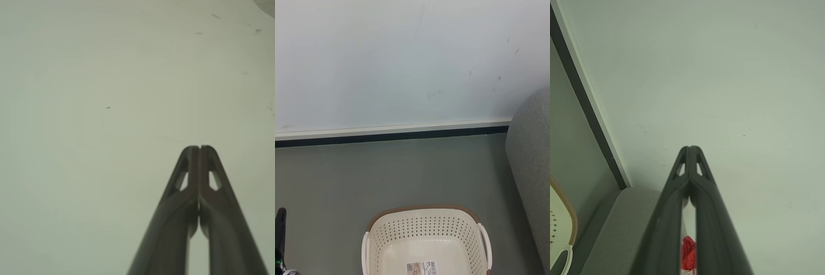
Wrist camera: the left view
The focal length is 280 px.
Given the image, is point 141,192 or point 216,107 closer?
point 216,107

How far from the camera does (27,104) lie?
673mm

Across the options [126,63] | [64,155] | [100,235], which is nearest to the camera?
[126,63]

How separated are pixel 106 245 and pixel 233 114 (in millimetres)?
511

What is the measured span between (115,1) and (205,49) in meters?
0.193

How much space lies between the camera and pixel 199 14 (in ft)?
1.808

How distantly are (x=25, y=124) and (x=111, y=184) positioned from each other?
9.26 inches

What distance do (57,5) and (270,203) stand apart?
675mm

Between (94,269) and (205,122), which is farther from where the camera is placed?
(94,269)

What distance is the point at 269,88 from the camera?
0.587 m

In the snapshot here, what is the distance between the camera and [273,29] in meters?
0.538

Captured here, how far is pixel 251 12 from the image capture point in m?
0.533

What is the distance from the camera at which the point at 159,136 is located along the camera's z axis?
2.193 feet

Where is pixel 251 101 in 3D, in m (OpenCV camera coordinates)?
(0.257, -0.084, 0.604)

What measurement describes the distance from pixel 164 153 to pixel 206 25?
0.305 metres

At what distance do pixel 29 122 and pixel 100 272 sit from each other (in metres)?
0.479

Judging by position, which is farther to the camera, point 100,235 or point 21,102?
point 100,235

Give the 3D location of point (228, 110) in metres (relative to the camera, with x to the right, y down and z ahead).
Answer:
(0.205, -0.064, 0.620)

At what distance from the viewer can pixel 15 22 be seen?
60.6cm

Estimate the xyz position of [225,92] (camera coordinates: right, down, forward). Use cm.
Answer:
(19.3, -10.3, 60.5)

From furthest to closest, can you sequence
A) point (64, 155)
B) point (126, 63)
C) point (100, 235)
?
1. point (100, 235)
2. point (64, 155)
3. point (126, 63)

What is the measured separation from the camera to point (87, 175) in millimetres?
734

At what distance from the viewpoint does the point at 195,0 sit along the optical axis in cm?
54.3
